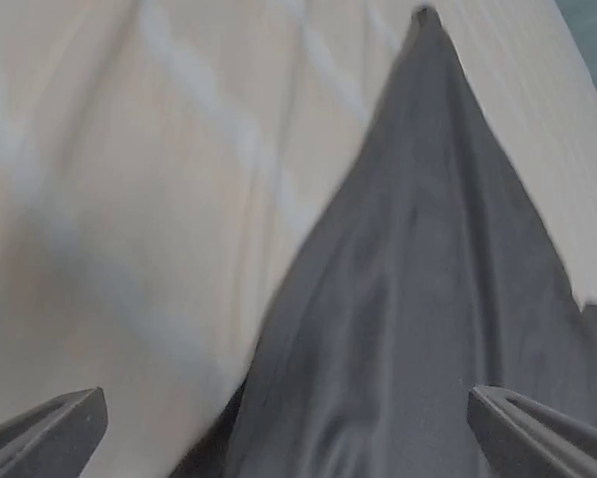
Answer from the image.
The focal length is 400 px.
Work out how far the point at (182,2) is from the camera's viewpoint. Estimated at 141mm.
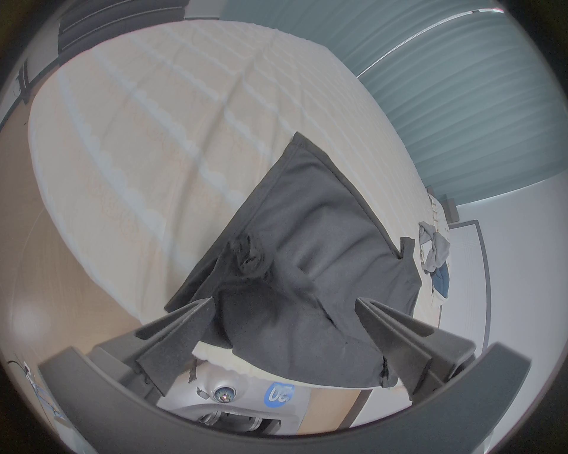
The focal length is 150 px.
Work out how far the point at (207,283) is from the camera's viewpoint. Estimated at 119mm.
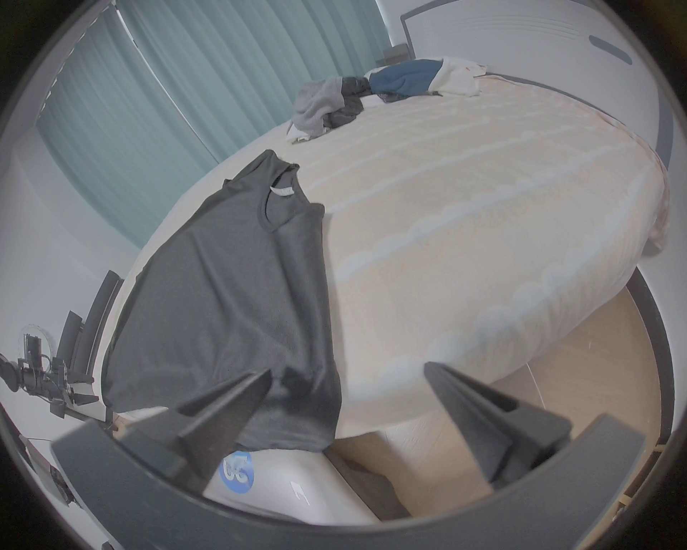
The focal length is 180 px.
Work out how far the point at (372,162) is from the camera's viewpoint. Estimated at 214mm.
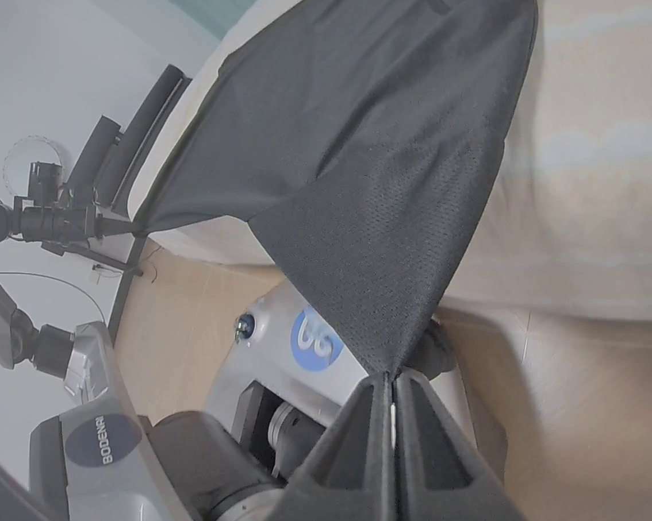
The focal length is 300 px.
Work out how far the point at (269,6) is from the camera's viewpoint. Estimated at 700mm.
